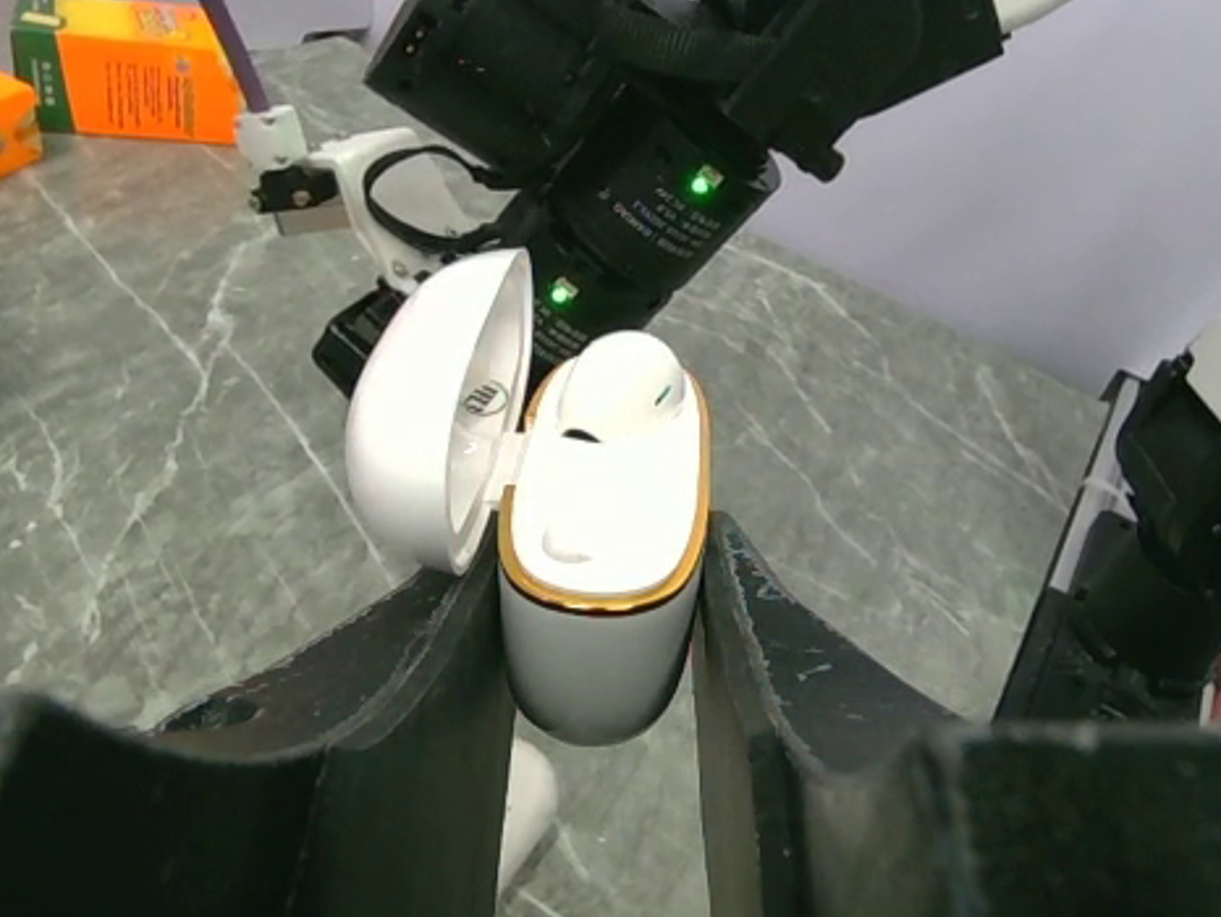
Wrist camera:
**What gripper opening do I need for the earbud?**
about 16mm

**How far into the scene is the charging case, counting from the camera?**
about 113mm

